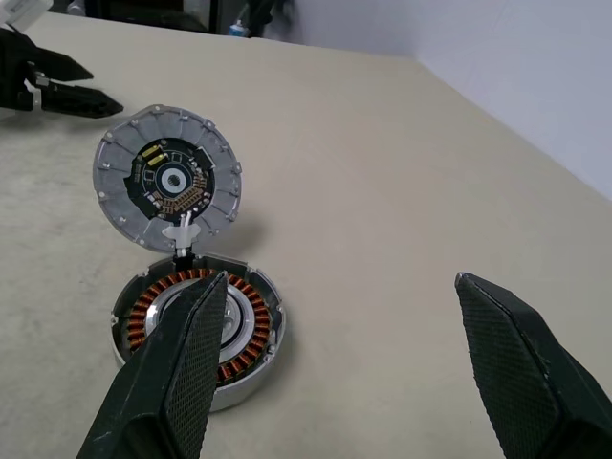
**Question:** From where this photo was taken, how far away is the surface at 481,100? Answer in inches. Just the number.
**Answer:** 28.3

**Question:** From where this photo was taken, how far away is the housing seen at 251,384? Answer in inches. Just the number.
**Answer:** 7.2

**Question:** From where this photo was taken, how far away is the surface at 472,316? Answer in inches. Just the number.
**Answer:** 3.8

**Question:** From where this photo was taken, how far away is the surface at 163,386? Answer in inches. Just the number.
**Answer:** 2.6

